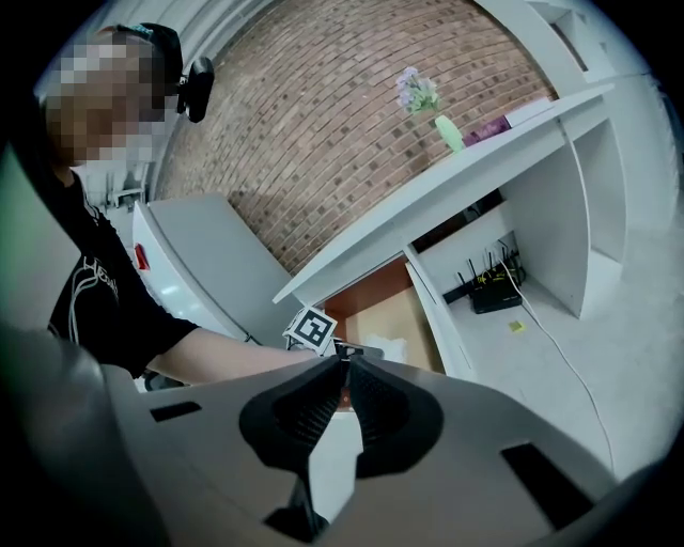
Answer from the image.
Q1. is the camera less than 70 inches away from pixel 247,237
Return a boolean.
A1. true

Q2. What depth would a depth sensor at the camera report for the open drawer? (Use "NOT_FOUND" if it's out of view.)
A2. 18.9 inches

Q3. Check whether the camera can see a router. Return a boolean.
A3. true

